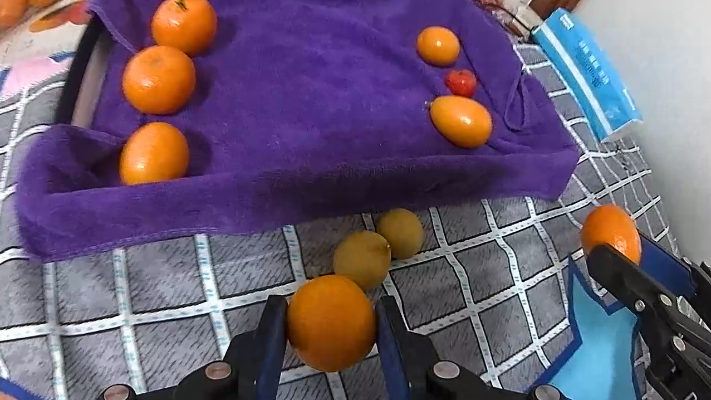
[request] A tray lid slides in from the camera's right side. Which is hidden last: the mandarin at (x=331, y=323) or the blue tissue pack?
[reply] the mandarin
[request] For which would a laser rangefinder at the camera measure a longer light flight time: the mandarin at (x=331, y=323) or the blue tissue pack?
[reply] the blue tissue pack
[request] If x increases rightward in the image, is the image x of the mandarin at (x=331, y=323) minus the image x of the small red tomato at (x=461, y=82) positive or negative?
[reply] negative
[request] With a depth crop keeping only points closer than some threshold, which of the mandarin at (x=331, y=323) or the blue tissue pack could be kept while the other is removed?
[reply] the mandarin
